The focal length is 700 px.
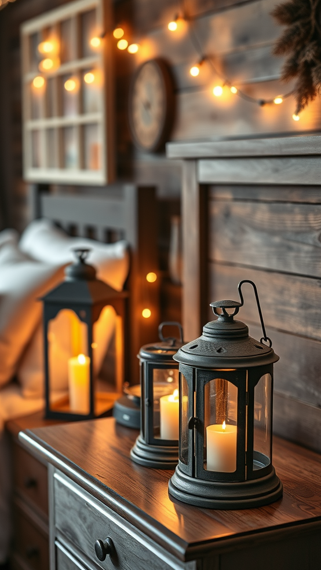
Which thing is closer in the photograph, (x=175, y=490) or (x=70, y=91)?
(x=175, y=490)

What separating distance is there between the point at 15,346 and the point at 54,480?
773 millimetres

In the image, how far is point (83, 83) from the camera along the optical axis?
9.11 ft

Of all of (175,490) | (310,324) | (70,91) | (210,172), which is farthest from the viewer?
(70,91)

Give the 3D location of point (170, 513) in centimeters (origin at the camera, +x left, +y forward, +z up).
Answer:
(-2, 119, -39)

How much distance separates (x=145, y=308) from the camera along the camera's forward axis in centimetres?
238

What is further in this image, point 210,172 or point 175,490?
point 210,172

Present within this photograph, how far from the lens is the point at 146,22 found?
2.39 meters

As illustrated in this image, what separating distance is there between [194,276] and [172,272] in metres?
0.39

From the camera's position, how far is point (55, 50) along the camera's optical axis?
2.98m

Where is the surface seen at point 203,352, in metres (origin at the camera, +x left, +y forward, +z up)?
(-0.08, 1.23, -0.12)

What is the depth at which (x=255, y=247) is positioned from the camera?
1.67m

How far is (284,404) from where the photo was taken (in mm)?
1603

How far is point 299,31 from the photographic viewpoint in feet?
5.10

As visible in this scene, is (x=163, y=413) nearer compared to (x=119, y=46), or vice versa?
(x=163, y=413)

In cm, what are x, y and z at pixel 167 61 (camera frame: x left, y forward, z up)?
(-2, 229, 74)

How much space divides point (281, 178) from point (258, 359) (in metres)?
0.48

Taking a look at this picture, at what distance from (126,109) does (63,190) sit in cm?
73

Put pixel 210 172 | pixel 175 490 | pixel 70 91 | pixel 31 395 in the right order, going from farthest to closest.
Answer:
pixel 70 91 → pixel 31 395 → pixel 210 172 → pixel 175 490

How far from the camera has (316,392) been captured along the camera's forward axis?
1.50m

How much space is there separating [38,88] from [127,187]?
1099 millimetres

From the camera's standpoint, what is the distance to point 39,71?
3.15 meters

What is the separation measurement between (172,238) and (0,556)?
116 cm
